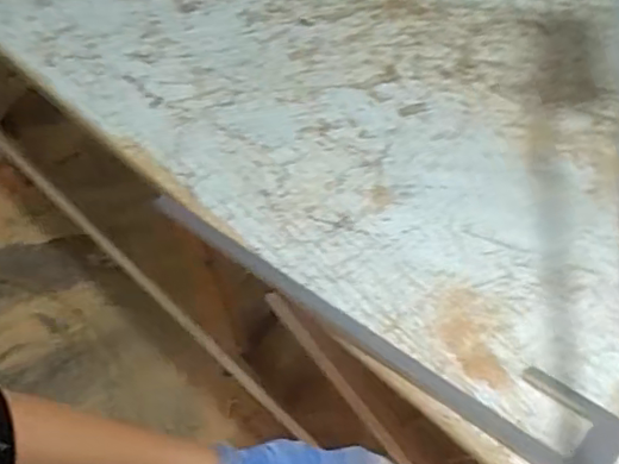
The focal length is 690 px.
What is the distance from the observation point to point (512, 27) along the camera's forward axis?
4.038ft

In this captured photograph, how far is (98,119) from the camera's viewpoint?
1.144 metres

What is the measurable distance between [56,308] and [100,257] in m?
0.224

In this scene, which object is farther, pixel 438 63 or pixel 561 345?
pixel 438 63

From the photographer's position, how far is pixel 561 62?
113.0cm

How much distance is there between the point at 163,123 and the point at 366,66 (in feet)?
1.171

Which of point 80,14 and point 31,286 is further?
point 31,286

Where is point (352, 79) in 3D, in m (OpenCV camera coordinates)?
(0.075, -0.259, 1.189)

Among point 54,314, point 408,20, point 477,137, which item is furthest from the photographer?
point 54,314

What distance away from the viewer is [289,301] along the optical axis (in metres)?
0.857

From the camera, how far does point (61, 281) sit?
221.6 cm

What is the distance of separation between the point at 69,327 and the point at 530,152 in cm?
156.7

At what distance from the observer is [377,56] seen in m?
1.218

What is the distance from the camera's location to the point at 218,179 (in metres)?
1.028

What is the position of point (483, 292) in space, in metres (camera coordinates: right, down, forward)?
(0.208, 0.072, 0.809)

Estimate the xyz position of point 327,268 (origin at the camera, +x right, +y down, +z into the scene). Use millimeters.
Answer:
(24, 46, 866)

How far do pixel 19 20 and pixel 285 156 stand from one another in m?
0.782

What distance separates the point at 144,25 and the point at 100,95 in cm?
26.9

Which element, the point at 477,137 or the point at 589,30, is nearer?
the point at 477,137

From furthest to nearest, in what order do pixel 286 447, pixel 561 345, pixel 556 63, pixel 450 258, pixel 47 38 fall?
pixel 47 38 > pixel 556 63 > pixel 450 258 > pixel 561 345 > pixel 286 447

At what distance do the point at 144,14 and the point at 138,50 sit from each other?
15.6 cm

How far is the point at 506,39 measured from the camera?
1.204 meters

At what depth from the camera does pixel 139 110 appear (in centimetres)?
117.4
